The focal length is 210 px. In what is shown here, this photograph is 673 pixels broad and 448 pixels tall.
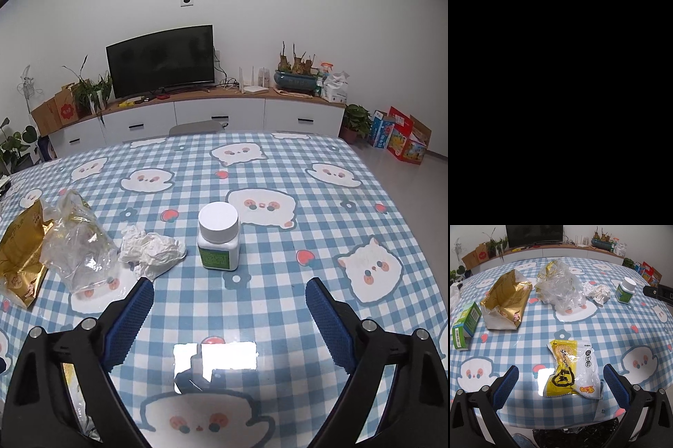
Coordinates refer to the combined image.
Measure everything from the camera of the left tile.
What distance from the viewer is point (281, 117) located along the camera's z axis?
1232mm

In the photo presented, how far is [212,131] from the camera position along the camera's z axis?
96.2 centimetres

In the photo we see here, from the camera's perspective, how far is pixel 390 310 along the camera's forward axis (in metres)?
0.178

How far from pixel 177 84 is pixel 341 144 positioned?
1.212 meters

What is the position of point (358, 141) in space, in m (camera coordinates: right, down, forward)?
(1.181, -0.729, 1.496)

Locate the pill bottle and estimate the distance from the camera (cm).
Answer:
(218, 235), 19.0 cm

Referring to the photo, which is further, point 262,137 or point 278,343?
point 262,137

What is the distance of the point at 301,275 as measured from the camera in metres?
0.224

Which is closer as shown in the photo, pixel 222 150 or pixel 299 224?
pixel 299 224

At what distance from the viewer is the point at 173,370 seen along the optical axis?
160 millimetres

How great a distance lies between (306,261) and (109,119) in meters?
1.516

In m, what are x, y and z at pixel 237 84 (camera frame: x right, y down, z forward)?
(0.086, -0.966, 1.248)

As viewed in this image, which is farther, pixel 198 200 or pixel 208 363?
pixel 198 200

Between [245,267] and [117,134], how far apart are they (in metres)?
1.481

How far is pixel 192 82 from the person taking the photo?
1181 mm

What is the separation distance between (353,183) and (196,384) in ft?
1.284

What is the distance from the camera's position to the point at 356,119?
121.4cm

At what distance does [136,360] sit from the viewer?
164 millimetres
